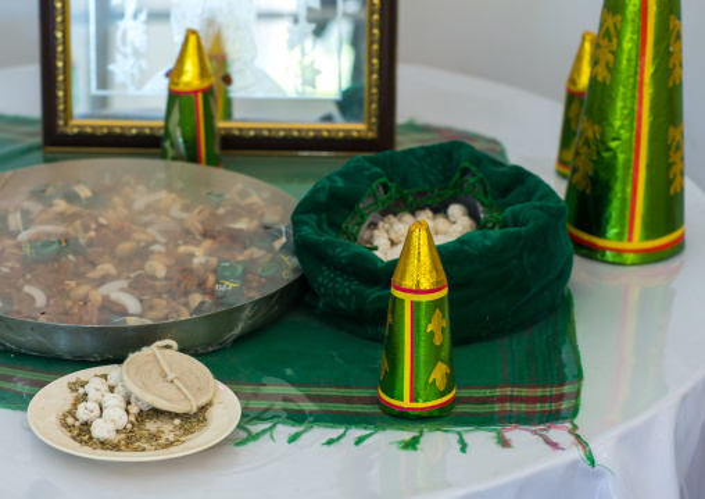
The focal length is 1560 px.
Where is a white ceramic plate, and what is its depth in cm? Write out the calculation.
Pixel: (63, 441)
Opposite edges: (27, 416), (232, 427)
Size in pixels = √((232 - 27)² + (427 - 416)²) = 205 px
Physical size ≈ 17.3 cm
Distance = focal length × physical size / size in pixels = 1560 × 17.3 / 205 = 131.6 cm
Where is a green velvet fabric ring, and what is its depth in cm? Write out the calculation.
Pixel: (472, 262)
Opposite edges: (294, 228), (572, 250)
Size in pixels = √((572 - 294)² + (250 - 228)²) = 279 px
Physical size ≈ 27.2 cm
Distance = focal length × physical size / size in pixels = 1560 × 27.2 / 279 = 152.1 cm
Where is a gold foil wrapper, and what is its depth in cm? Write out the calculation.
Pixel: (419, 262)
Opposite edges: (418, 221), (421, 288)
Size in pixels = √((421 - 418)² + (288 - 221)²) = 67 px
Physical size ≈ 5.6 cm
Distance = focal length × physical size / size in pixels = 1560 × 5.6 / 67 = 130.4 cm
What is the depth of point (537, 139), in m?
2.140
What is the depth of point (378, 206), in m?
1.615
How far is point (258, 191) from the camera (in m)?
1.753
